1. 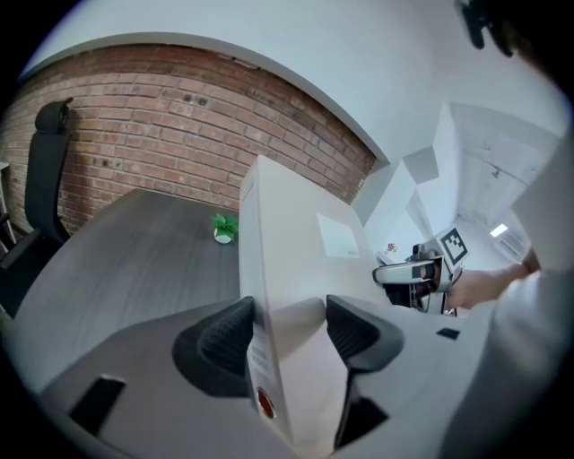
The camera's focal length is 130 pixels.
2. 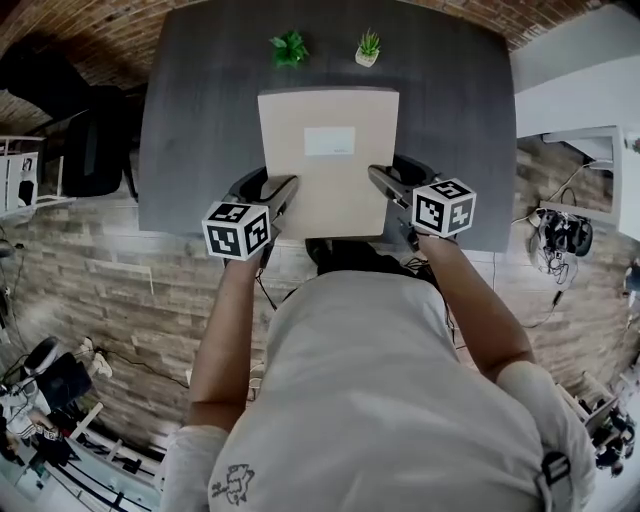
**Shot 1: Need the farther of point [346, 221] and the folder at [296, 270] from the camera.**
Point [346, 221].

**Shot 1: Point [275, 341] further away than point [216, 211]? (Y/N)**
N.

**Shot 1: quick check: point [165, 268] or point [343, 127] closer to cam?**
Point [165, 268].

